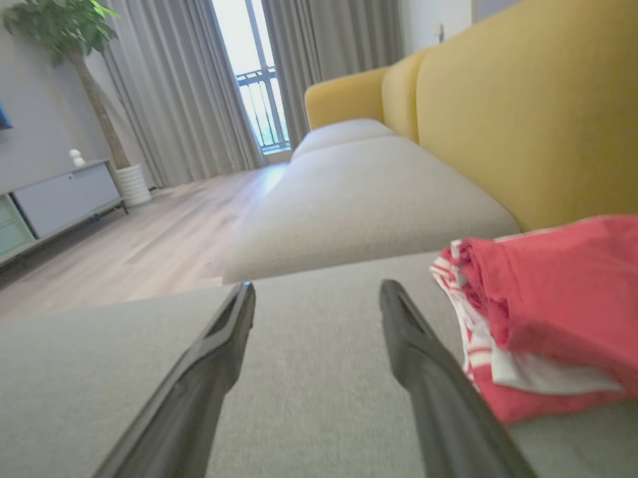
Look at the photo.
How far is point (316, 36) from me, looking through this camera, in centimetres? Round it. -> approximately 329 centimetres
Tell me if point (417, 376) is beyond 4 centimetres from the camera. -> yep
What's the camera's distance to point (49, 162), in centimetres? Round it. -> approximately 257 centimetres
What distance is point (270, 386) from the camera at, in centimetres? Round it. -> approximately 24 centimetres
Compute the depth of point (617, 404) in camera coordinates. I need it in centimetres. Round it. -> approximately 18 centimetres
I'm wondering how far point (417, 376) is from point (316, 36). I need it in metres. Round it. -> approximately 3.77 metres
